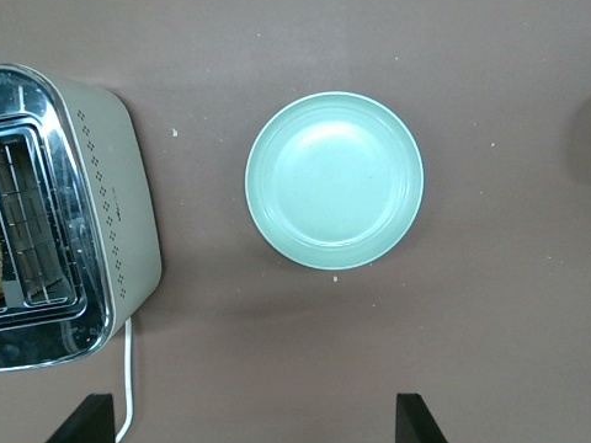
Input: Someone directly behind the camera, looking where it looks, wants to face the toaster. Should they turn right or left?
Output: left
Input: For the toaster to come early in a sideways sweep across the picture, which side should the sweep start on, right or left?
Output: left
